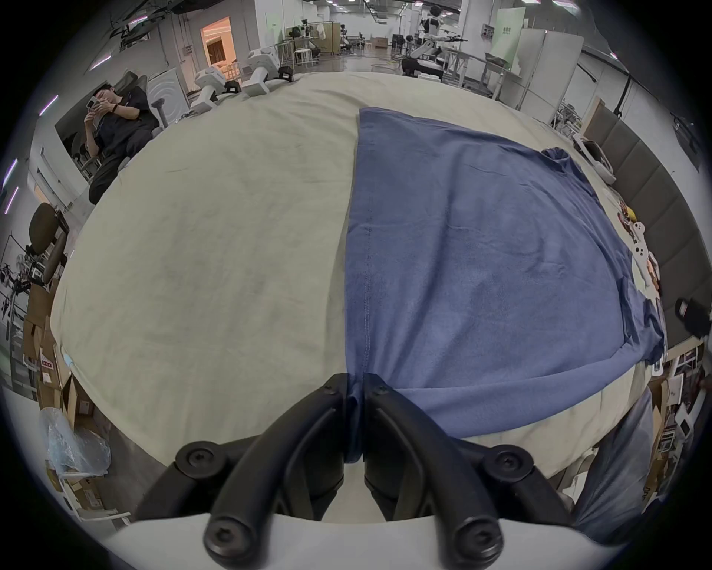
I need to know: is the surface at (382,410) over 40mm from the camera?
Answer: Yes
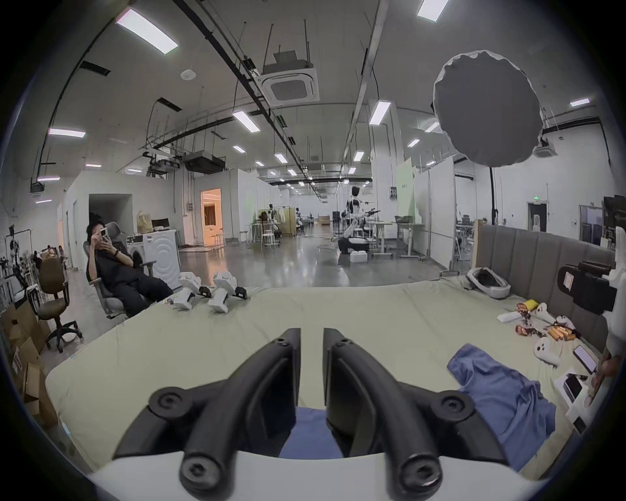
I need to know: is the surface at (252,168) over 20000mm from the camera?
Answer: No
